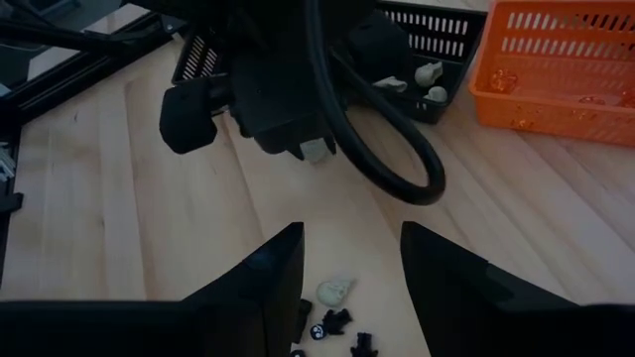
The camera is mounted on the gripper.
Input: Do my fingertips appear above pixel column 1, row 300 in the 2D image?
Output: yes
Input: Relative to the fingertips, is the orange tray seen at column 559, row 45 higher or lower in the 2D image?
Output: higher
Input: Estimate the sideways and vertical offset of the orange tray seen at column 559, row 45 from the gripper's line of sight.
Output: right 8.5 inches, then up 2.8 inches
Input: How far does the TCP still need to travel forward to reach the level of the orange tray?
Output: about 9.2 inches
